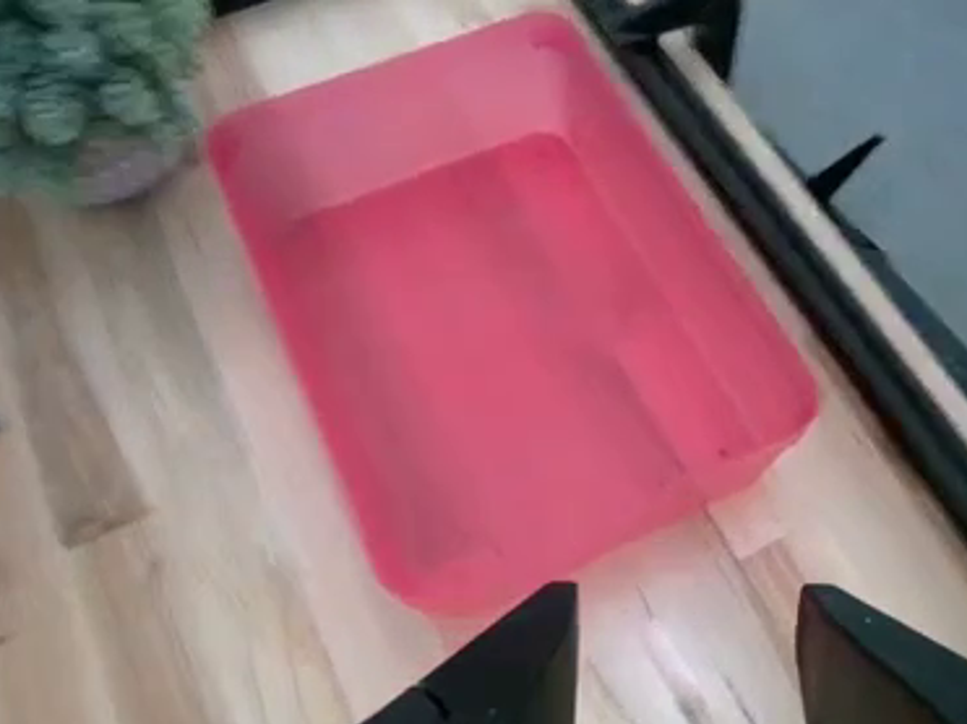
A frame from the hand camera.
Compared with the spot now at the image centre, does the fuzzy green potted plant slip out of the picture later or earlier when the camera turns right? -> earlier
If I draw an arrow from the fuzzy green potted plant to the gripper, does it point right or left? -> right
